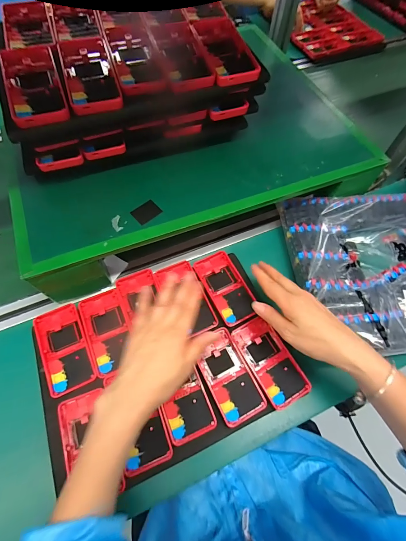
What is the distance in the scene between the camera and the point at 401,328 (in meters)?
0.394

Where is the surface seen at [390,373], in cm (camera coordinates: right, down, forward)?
(21.2, 11.7, 31.4)

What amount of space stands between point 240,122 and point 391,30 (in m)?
1.043

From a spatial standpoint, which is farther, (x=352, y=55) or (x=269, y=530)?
(x=352, y=55)

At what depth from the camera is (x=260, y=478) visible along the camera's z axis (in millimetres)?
380

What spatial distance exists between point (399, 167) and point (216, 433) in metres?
0.585

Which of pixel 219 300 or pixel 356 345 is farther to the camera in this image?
pixel 219 300

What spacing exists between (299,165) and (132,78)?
0.285 metres

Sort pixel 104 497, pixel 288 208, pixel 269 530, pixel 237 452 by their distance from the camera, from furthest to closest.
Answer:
pixel 288 208, pixel 237 452, pixel 269 530, pixel 104 497

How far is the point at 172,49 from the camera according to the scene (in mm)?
392

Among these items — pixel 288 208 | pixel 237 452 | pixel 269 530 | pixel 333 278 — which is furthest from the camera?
pixel 288 208

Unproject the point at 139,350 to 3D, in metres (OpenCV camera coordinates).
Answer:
(-0.075, 0.094, 0.325)

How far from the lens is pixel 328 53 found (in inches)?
32.18

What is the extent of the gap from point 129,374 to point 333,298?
1.011 ft

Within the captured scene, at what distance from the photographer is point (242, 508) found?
0.371 m

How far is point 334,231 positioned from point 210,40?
0.346 m

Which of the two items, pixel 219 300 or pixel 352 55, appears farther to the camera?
pixel 352 55

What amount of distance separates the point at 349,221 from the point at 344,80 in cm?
67.9

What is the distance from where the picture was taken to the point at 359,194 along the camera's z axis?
0.528 meters

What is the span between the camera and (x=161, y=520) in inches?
15.50

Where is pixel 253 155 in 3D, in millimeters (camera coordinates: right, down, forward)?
(88, -200, 484)

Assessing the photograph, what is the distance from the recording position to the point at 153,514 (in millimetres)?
411

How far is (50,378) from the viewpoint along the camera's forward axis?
0.384 meters
